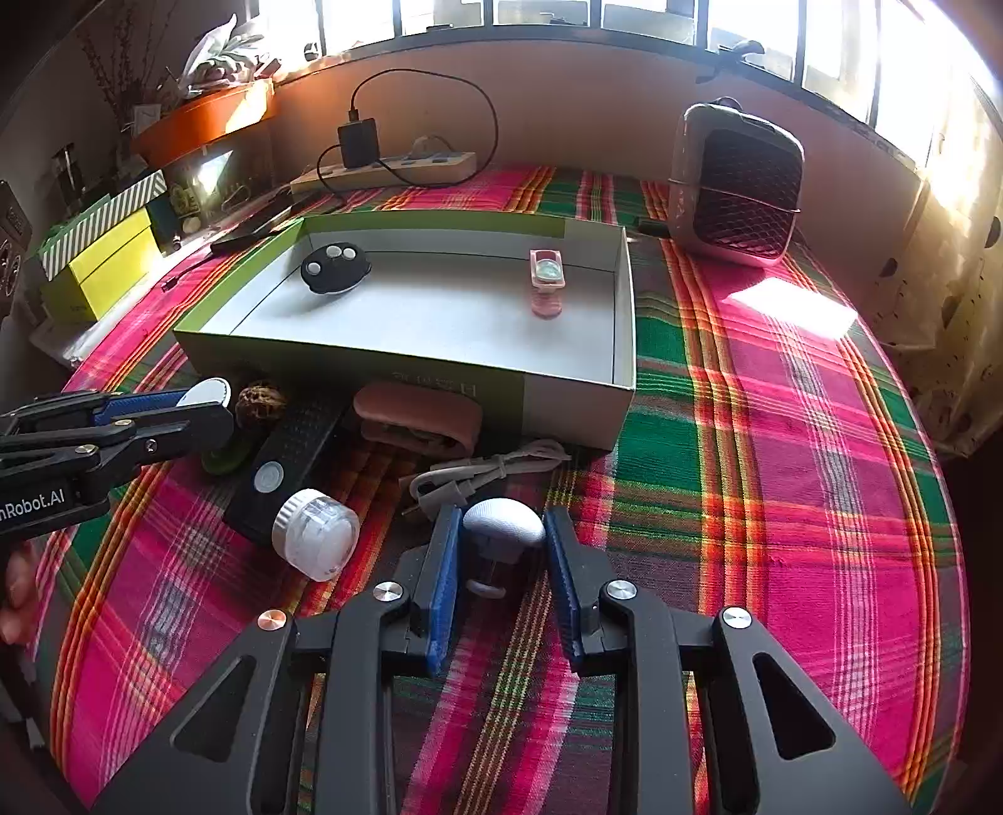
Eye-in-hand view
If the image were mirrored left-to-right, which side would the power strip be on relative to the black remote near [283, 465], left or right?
left
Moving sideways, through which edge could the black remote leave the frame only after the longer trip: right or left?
right
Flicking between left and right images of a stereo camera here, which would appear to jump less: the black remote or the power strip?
the power strip
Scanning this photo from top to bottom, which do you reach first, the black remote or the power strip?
the power strip
